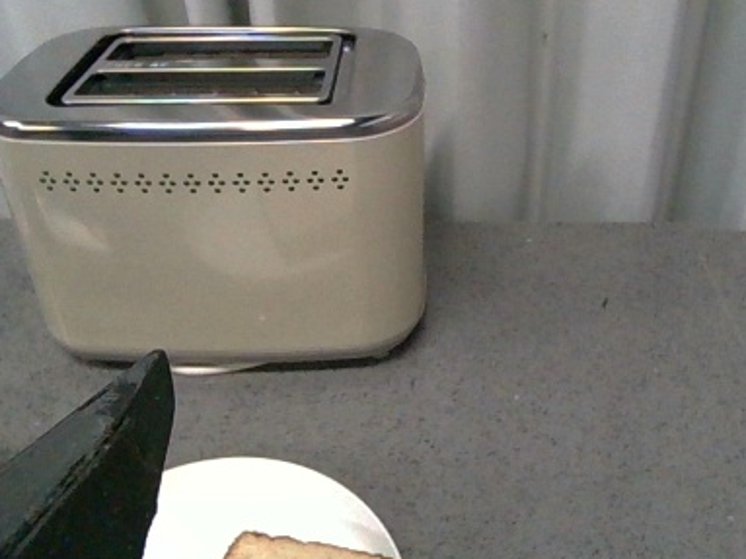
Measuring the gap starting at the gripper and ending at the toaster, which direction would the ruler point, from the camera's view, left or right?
left
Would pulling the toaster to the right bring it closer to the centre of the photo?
yes
